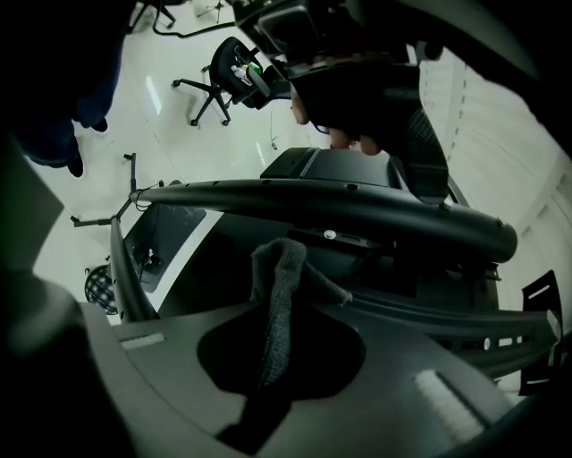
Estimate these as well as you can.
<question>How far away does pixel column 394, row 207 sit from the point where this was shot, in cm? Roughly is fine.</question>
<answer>about 11 cm</answer>
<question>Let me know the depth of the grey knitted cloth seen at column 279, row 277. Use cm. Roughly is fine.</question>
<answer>about 10 cm</answer>
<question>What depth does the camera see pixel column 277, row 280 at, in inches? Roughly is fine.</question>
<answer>about 4 in</answer>
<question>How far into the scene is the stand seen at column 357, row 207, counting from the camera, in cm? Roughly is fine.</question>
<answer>about 12 cm</answer>
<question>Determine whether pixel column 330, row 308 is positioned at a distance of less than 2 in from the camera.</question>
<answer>no</answer>
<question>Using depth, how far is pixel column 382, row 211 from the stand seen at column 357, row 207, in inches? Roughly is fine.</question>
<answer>about 1 in</answer>
